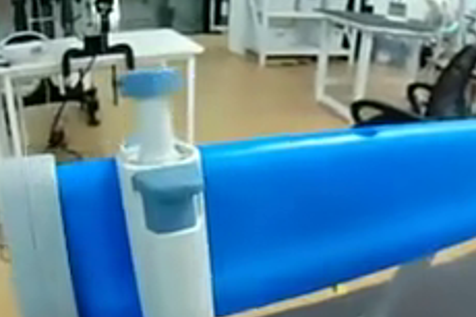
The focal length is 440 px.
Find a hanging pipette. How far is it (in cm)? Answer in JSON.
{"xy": [172, 303], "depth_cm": 13.1}
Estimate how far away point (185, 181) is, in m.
0.12
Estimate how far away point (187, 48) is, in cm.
164.7
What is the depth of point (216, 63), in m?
4.27
